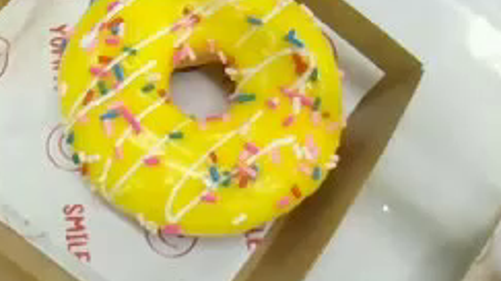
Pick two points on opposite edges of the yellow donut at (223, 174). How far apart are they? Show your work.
True size ~ 9.0 cm
Edge pixels: (66, 137), (334, 61)
Apparent size = sqrt((334 - 66)**2 + (137 - 61)**2) = 279 px
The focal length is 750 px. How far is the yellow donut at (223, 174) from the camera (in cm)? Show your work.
Depth = focal length * true size / apparent size = 750 * 9.0 / 279 = 24.2 cm
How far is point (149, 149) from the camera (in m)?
0.223
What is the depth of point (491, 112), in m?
0.276
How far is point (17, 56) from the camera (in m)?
0.247
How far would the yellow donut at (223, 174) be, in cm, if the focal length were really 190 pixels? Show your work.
Depth = focal length * true size / apparent size = 190 * 9.0 / 279 = 6.1 cm
